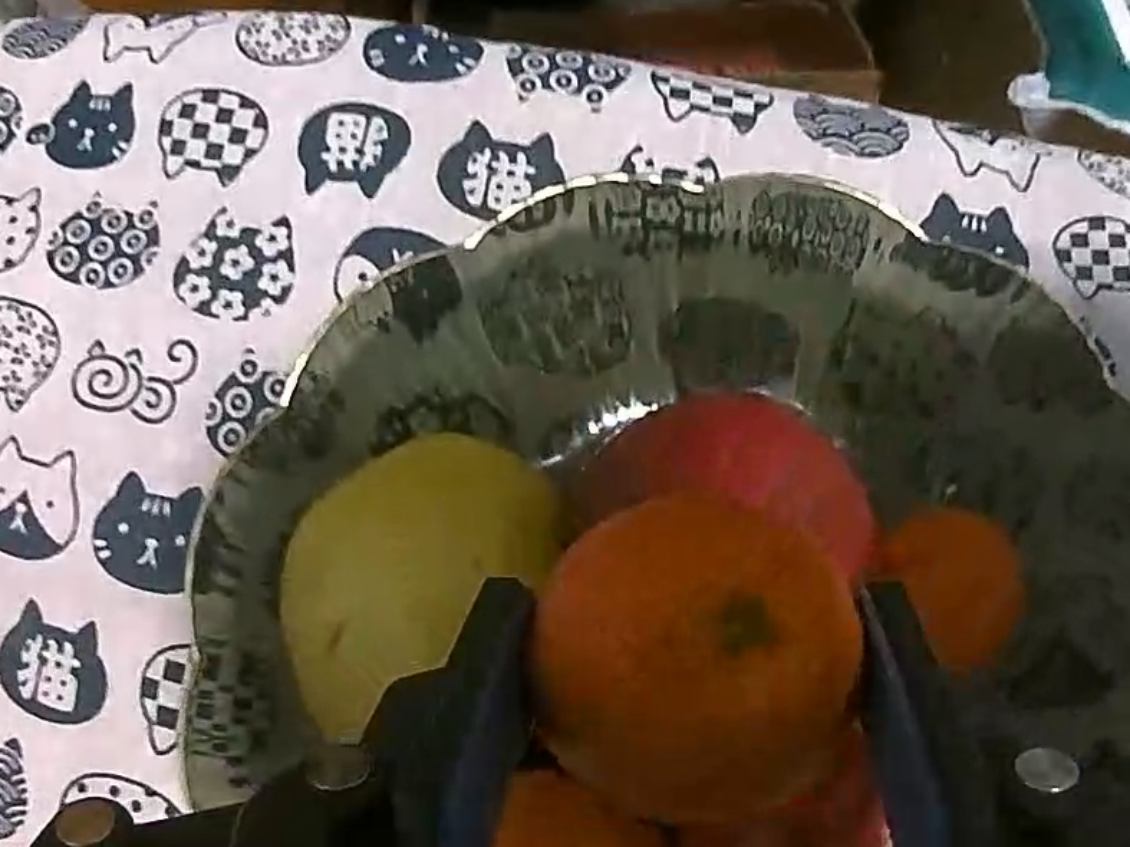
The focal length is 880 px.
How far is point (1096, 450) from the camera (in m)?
0.216
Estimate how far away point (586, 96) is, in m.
0.276
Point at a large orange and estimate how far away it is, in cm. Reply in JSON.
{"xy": [699, 638], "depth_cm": 9.5}
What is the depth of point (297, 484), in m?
0.197
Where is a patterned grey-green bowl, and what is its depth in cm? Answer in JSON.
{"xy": [605, 302], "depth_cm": 26.1}
